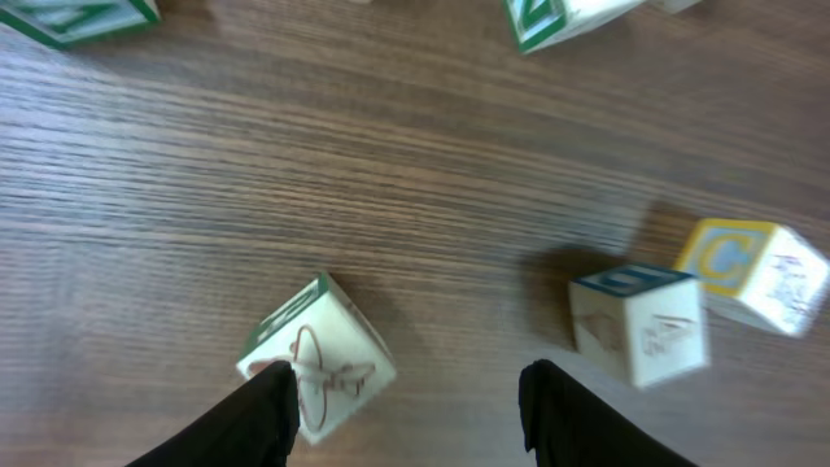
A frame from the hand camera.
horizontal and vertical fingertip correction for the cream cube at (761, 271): Right by 12 centimeters; up by 0 centimeters.
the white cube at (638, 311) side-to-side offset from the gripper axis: Right by 7 centimeters.
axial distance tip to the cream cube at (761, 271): 5 centimeters.
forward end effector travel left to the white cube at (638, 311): 3 centimeters.
